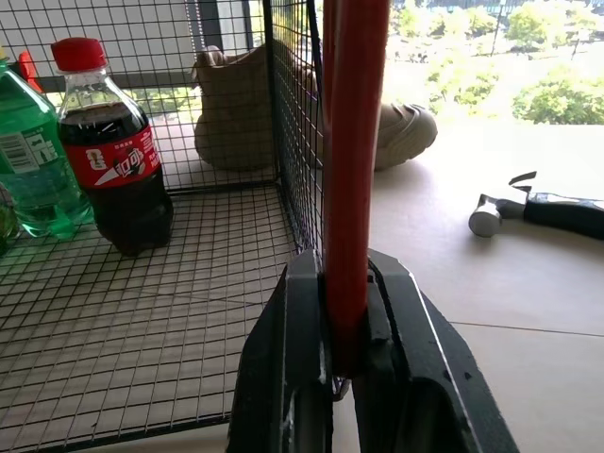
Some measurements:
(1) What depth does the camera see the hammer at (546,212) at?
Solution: Looks like 32.1 cm.
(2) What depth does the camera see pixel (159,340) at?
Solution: Looks like 23.5 cm.
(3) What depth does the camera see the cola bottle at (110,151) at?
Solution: Looks like 25.2 cm.
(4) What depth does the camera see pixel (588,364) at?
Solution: Looks like 20.7 cm.
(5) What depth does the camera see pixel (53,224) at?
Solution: Looks like 31.3 cm.
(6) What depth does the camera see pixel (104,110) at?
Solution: Looks like 25.1 cm.
